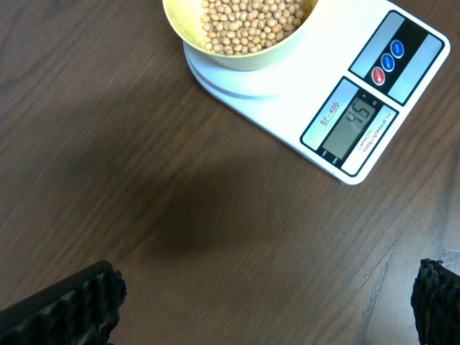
Along where the gripper points, the separation between its tips and the scale near (331, 100) is 188 mm.
To center the scale near (331, 100) on the tool axis, the gripper moves 51 mm to the right and 13 mm up.
